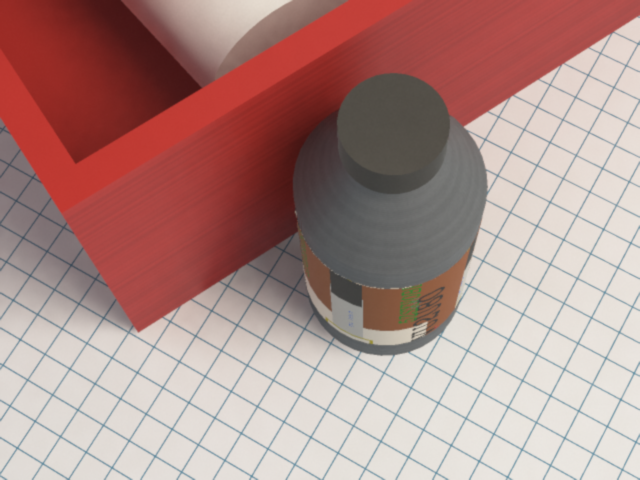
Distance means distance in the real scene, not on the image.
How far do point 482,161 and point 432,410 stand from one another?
0.357 ft

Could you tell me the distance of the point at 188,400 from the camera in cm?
42.9

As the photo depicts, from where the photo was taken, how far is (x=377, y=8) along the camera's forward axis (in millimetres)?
344

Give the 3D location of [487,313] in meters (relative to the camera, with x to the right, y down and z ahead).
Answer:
(0.061, 0.027, 0.437)

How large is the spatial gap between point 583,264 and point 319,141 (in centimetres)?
14.0

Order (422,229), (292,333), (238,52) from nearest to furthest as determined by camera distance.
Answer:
(422,229) → (238,52) → (292,333)

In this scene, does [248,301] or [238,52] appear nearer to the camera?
[238,52]

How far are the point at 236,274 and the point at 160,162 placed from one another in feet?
0.379

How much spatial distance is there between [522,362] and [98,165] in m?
0.179

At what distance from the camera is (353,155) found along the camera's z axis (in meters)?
0.315

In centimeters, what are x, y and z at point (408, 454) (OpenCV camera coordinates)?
(3.1, 7.5, 42.0)

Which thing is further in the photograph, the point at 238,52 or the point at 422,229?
the point at 238,52

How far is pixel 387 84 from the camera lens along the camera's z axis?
32.2cm

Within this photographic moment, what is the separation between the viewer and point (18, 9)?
1.587ft

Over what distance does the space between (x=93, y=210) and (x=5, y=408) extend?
0.417ft

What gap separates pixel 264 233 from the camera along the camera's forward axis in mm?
430

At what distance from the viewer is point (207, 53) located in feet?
1.329

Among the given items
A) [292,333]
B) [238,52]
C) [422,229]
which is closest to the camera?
[422,229]

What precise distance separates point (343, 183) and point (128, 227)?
0.070 metres

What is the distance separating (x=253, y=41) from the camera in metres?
0.403

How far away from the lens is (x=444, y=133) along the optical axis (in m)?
0.316

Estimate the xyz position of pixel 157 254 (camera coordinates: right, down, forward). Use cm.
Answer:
(-5.3, 0.5, 38.9)

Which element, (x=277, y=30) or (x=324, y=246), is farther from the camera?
(x=277, y=30)
